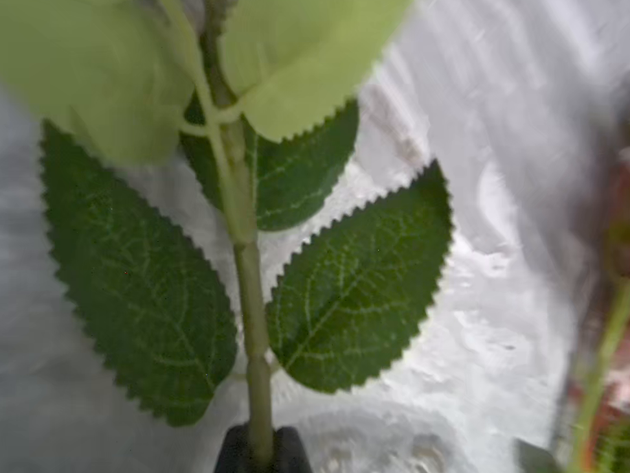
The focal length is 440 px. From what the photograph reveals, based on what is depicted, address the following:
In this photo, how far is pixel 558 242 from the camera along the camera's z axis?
20.7cm

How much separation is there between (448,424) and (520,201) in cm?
9.2

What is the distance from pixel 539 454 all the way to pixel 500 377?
1.42 inches

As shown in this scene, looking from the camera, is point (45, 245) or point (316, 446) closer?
point (45, 245)

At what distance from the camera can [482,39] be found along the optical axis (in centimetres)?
18.8

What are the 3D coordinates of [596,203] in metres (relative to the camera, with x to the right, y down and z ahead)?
(0.136, -0.016, 0.231)

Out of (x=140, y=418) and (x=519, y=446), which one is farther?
(x=519, y=446)

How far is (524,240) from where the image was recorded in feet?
0.627

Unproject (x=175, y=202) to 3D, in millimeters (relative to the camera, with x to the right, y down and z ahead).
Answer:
(-35, -8, 104)

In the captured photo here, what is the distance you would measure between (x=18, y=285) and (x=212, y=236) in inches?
1.72

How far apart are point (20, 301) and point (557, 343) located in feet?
0.655

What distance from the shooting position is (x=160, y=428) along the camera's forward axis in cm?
9.8

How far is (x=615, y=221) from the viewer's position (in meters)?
0.227

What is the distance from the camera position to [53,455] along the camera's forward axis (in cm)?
8.5

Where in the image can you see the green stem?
[250,286]

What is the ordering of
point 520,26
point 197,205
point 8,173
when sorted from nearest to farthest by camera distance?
point 8,173 < point 197,205 < point 520,26

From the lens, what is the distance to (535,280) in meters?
0.193

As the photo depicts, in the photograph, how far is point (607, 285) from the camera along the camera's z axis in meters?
0.228
